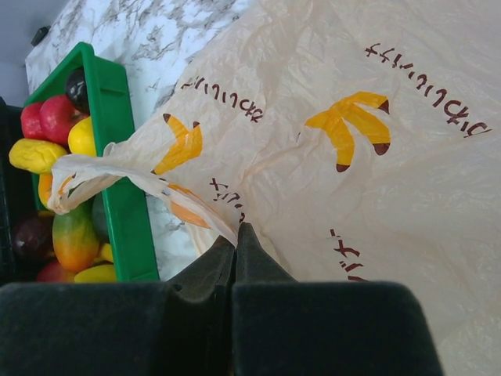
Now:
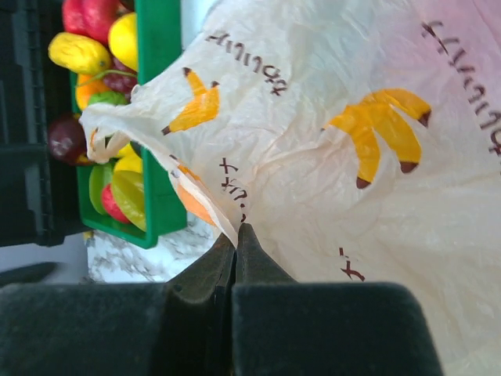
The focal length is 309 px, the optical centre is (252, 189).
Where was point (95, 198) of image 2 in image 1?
hidden
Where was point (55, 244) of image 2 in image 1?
hidden
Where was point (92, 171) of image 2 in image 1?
hidden
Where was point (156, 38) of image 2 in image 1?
[112, 134]
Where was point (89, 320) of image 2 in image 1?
on the gripper
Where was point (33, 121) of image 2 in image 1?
out of view
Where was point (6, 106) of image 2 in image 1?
out of view
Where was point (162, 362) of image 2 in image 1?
on the gripper
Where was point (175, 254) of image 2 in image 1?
hidden
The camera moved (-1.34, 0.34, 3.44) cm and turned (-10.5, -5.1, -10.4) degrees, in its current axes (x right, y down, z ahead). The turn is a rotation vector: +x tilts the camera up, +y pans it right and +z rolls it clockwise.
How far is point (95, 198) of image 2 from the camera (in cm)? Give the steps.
Match in image 1: hidden, so can't triangulate
Depth by eye ~ 49.3 cm
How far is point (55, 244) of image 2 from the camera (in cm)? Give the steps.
Match in image 1: hidden, so can't triangulate
Depth by eye ~ 51.3 cm
